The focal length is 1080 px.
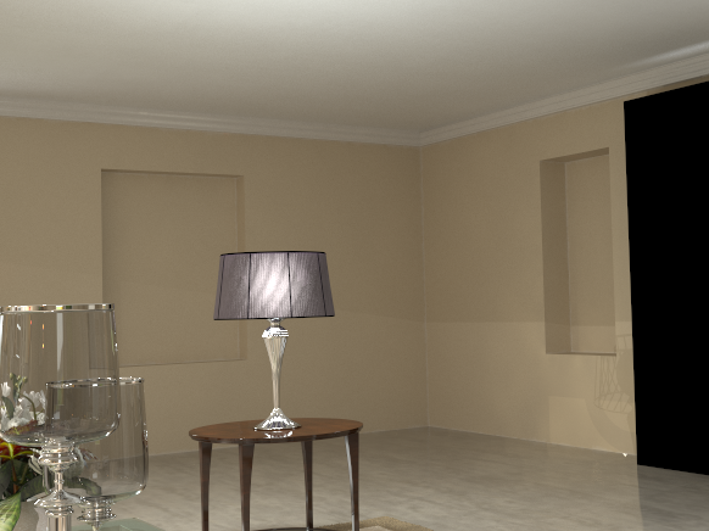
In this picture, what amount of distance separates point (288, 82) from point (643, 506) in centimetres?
335

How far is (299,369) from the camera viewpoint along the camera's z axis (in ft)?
26.5

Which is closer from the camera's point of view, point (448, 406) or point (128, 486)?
point (128, 486)

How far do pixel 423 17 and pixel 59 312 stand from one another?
11.0 feet

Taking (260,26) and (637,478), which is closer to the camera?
(260,26)

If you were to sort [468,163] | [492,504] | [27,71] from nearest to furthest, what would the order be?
[492,504], [27,71], [468,163]

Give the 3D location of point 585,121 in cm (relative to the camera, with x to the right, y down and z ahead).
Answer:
(151, -95, 697)

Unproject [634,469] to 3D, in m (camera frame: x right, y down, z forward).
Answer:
(1.59, 1.16, 6.04)

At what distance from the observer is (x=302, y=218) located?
8131 mm

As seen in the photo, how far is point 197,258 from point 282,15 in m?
3.03

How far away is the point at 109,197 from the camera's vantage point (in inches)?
298

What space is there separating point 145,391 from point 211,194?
1.49 metres

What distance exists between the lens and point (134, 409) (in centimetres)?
257

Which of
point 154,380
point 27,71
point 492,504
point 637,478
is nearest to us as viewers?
point 492,504

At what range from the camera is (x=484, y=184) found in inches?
313

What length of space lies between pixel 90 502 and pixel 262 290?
1.66 m

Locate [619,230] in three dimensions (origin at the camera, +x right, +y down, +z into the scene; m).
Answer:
(1.67, -0.22, 6.69)

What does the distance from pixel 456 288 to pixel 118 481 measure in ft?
19.4

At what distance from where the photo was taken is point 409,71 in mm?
6419

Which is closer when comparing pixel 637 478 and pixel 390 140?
pixel 637 478

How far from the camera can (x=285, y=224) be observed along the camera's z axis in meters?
8.06

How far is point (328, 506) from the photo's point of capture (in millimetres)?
5331

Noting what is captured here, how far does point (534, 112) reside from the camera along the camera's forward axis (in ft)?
24.2
